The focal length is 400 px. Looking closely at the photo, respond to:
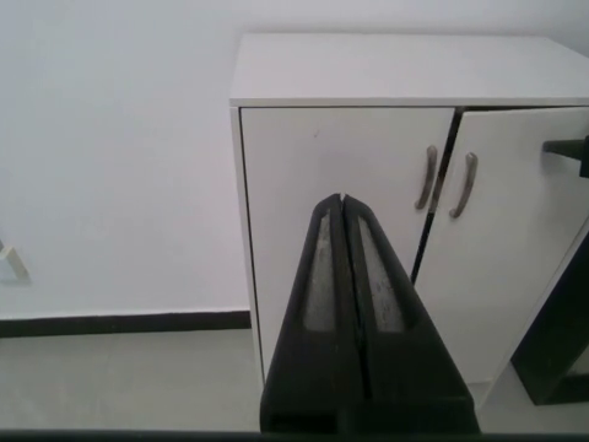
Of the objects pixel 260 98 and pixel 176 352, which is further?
pixel 176 352

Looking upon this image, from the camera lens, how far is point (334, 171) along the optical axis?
1.563ft

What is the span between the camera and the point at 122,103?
700 mm

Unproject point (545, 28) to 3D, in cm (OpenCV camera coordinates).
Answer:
(41.9, -32.1, 65.7)

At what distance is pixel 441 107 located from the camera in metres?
0.439

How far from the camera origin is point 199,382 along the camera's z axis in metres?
0.983

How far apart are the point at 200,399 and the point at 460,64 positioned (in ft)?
2.894

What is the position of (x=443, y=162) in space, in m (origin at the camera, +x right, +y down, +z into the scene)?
(0.185, -0.072, 0.493)

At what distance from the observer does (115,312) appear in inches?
40.50

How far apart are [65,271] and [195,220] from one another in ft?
1.131

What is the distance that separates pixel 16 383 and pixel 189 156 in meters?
0.735

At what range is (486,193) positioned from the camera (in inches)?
20.44

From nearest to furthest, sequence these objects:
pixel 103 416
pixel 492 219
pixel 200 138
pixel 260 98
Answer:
pixel 260 98 < pixel 492 219 < pixel 200 138 < pixel 103 416

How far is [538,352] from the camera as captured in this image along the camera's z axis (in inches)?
35.00

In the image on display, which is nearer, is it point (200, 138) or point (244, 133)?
point (244, 133)

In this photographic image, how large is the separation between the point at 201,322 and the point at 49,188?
0.479 metres

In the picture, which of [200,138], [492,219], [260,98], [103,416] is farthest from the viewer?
[103,416]

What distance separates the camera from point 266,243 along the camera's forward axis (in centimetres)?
53.8

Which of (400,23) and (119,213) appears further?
(119,213)

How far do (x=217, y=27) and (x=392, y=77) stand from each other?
0.315m

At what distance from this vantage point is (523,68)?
1.681 ft

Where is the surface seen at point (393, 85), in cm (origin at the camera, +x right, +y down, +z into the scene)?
(11.2, -15.3, 45.2)

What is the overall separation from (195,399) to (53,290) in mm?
427
